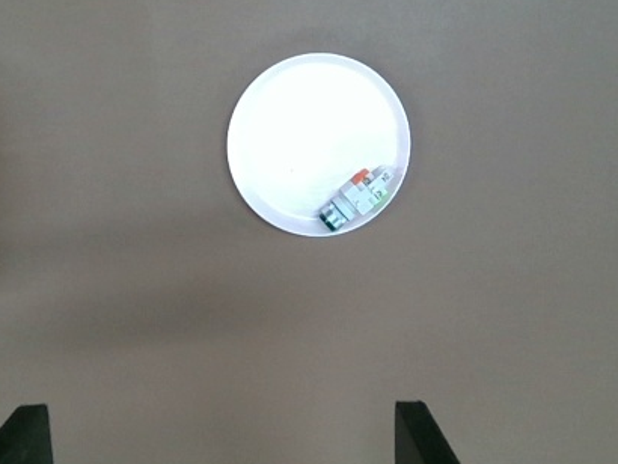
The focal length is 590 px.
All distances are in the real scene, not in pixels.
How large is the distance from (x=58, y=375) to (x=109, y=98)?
315 mm

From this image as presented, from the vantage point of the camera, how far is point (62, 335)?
631mm

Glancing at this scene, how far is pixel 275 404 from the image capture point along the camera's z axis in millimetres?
663

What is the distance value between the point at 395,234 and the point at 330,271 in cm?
8.0

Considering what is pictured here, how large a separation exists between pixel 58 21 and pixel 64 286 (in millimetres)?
280

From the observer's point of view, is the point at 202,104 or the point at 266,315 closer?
the point at 202,104

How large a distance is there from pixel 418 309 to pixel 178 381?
276mm

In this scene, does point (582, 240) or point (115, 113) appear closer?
point (115, 113)

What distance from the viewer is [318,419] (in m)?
0.67

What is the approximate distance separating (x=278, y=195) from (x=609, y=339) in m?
0.40

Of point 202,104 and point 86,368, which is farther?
point 86,368

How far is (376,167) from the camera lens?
607mm

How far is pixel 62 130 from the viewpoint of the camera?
585mm

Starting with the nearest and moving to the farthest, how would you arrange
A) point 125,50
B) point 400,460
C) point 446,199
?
point 400,460 < point 125,50 < point 446,199

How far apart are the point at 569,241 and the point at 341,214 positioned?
0.819ft

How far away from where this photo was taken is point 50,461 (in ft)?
0.49

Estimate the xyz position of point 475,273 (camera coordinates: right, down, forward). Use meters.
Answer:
(0.177, 0.044, 0.644)

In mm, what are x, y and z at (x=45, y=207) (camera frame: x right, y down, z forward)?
(-281, -26, 601)

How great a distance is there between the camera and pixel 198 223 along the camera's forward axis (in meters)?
0.61

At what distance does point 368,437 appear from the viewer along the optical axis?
0.68 meters

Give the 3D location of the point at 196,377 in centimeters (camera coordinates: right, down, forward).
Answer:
(-12.6, 16.2, 65.1)

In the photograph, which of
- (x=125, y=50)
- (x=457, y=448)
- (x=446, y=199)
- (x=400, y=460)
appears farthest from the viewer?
(x=457, y=448)

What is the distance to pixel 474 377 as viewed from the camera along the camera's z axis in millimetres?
670
